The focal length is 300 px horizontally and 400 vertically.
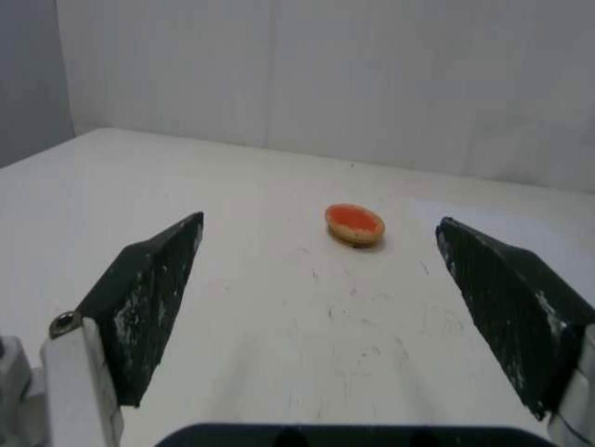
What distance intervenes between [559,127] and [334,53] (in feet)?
1.535

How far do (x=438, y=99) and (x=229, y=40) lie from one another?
41.5 centimetres

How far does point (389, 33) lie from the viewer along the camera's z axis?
1.830 feet

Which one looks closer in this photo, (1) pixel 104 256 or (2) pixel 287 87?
(1) pixel 104 256

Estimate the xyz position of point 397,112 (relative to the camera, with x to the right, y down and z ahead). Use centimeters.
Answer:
(20.0, -16.7, 60.5)

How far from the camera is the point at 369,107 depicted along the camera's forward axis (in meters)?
0.603

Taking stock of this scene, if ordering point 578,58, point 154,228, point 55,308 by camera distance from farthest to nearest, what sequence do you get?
point 578,58 > point 154,228 > point 55,308

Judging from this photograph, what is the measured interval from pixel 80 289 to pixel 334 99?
18.99 inches

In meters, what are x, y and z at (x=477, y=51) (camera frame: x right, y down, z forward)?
(0.337, -0.243, 0.562)

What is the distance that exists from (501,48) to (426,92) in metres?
0.142

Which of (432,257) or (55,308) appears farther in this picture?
(432,257)

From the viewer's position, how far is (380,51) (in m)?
0.569

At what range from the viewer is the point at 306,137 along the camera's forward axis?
64.3cm

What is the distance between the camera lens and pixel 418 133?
616 millimetres

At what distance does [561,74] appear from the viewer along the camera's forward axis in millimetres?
567

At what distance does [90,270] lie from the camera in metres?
0.303

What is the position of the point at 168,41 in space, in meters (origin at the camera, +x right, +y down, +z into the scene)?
(-0.248, -0.261, 0.575)

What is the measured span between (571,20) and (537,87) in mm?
90

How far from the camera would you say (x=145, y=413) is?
7.88 inches

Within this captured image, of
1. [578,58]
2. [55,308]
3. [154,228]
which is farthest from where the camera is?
[578,58]

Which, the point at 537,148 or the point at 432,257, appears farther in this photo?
the point at 537,148

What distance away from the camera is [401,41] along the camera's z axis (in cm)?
56.2

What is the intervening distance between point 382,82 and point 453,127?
163 millimetres
